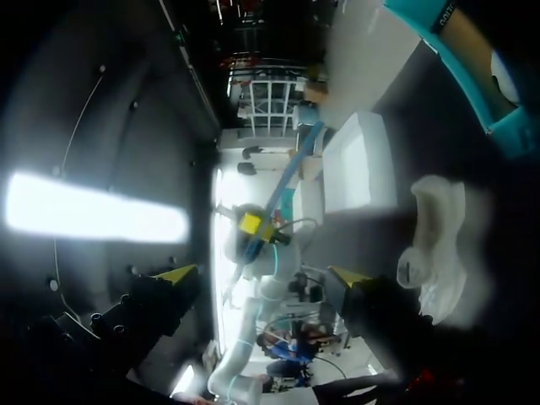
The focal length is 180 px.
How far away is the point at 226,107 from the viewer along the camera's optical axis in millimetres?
4525

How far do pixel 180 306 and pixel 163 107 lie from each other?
3.784m

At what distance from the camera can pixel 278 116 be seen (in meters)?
3.840

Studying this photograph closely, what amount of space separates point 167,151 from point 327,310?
3951 mm

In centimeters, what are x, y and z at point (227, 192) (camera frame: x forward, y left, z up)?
(484.0, 102.7, 29.4)

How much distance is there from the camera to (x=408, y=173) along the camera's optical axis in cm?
34.0

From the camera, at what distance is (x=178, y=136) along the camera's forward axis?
11.636 feet

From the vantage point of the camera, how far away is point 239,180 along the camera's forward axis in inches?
190.83

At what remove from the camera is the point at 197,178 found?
490.8 centimetres

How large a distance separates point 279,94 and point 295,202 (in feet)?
10.609

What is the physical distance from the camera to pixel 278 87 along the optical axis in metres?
3.202

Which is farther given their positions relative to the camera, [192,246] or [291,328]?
[192,246]

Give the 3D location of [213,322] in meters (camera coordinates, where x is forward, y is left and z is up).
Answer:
(4.343, 1.527, -3.590)

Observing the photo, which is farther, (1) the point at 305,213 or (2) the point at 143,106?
(2) the point at 143,106

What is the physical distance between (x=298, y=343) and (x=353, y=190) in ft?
6.426

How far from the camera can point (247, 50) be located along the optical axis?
2684 millimetres

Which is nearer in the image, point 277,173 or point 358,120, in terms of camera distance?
point 358,120

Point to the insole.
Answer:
(440, 223)
